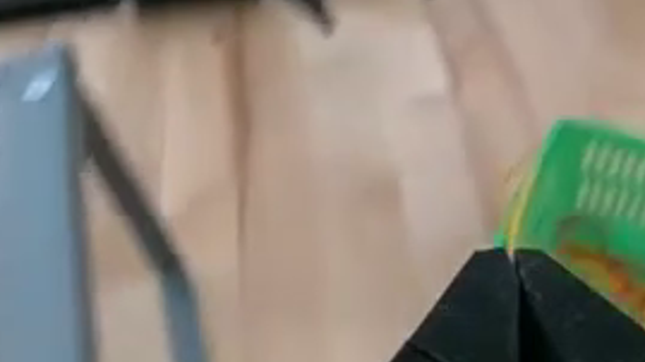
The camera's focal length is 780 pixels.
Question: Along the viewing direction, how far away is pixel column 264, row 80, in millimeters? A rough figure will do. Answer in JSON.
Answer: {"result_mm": 537}

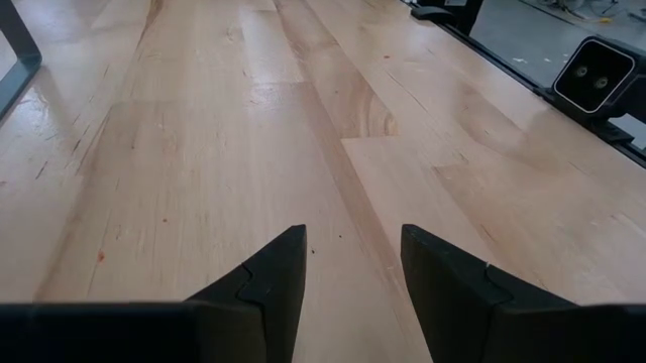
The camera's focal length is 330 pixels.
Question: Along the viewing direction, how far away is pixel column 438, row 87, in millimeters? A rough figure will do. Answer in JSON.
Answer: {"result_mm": 277}

